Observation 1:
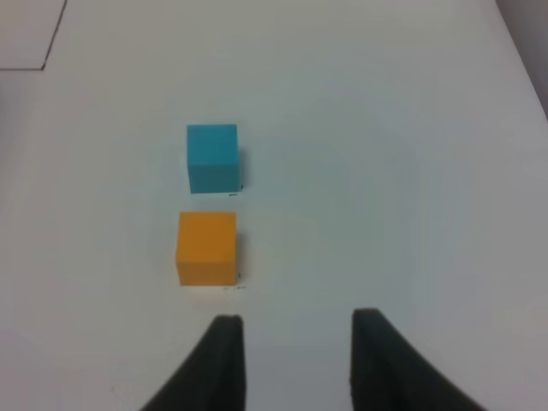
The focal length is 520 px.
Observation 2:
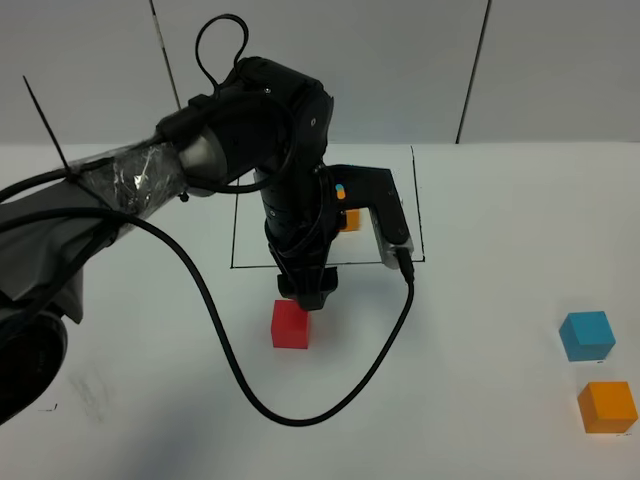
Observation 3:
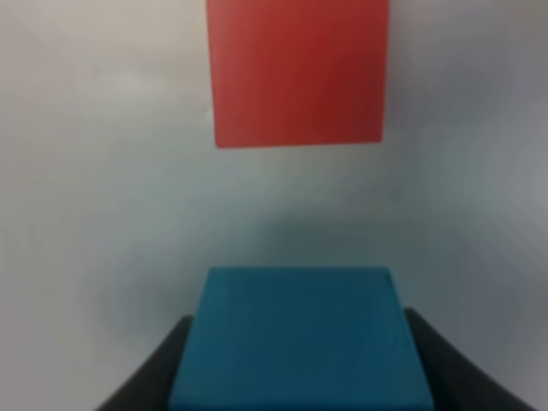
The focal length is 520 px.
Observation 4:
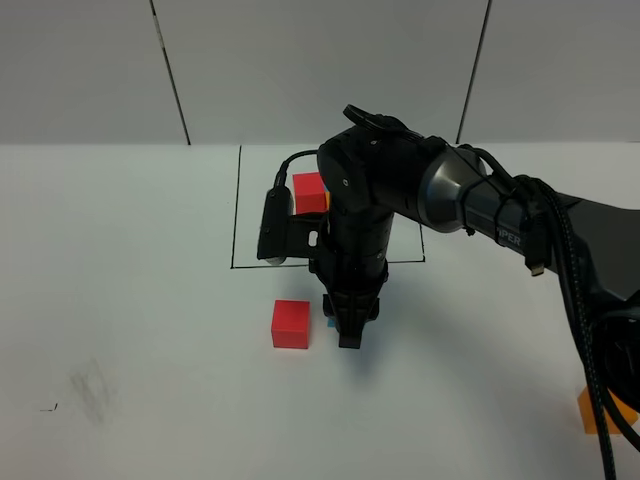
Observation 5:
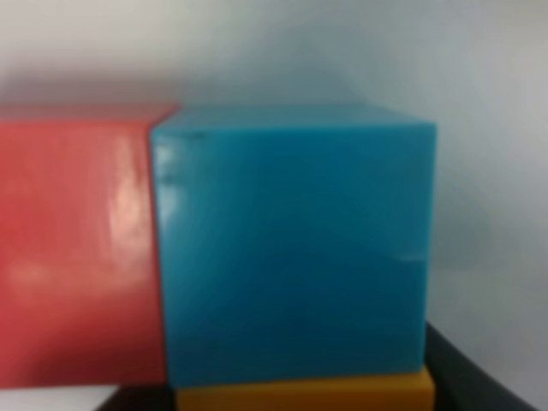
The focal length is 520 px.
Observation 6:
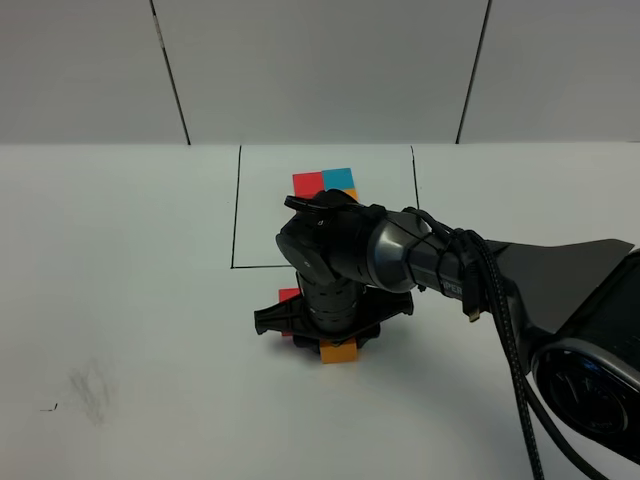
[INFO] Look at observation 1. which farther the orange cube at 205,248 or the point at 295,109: the point at 295,109
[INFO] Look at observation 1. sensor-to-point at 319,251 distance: 16.2 in
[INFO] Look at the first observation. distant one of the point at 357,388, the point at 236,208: the point at 236,208
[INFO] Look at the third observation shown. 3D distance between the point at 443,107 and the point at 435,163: 0.8 in
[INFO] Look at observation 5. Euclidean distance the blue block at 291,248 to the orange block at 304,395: 1.0 in
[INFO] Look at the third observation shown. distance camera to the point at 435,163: 7.0 in
